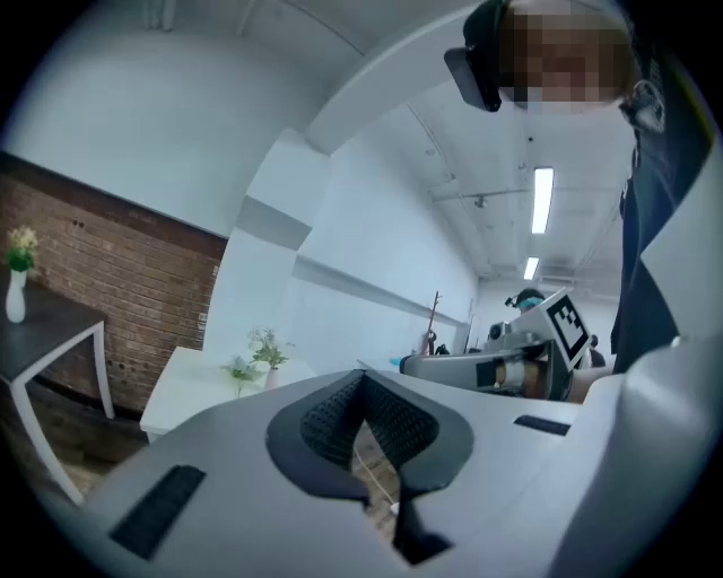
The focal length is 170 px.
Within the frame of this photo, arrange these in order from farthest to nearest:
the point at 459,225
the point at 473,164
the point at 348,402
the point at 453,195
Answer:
the point at 459,225, the point at 453,195, the point at 473,164, the point at 348,402

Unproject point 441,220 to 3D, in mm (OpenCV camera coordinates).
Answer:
(1280, -1068, 2453)

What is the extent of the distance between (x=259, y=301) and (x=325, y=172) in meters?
0.89

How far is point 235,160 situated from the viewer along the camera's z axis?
2.422ft

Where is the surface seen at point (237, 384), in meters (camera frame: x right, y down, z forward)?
(-0.537, 0.424, 0.595)

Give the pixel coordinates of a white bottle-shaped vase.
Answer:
[15,300]

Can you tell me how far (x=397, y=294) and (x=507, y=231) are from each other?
2.62m

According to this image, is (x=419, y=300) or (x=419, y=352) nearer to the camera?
(x=419, y=300)

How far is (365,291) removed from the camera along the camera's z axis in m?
1.72

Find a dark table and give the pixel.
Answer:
(51, 334)

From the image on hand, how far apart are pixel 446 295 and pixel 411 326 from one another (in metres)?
0.97

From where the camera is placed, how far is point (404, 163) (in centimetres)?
176.5

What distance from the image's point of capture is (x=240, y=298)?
2.746 ft

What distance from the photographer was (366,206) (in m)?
1.42

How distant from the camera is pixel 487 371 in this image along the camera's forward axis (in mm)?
102

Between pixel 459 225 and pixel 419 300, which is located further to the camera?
pixel 459 225

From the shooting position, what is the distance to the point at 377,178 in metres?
1.49

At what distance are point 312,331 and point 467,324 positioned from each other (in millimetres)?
3956

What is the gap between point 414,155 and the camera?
1.64 metres
